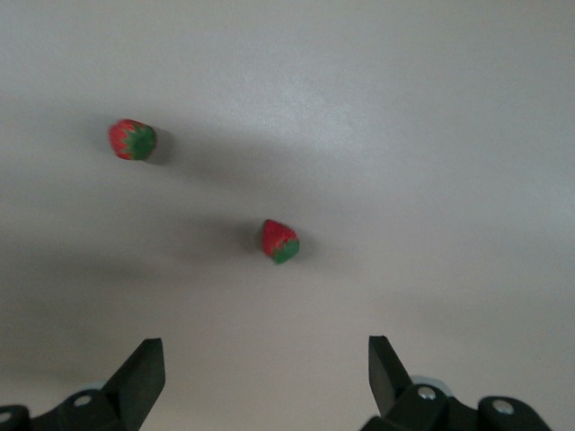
(1) Teleop here, how wide is the strawberry at (x=132, y=138) so I can set the jaws? Report lengths in cm. Digits only.
Solution: 3.3
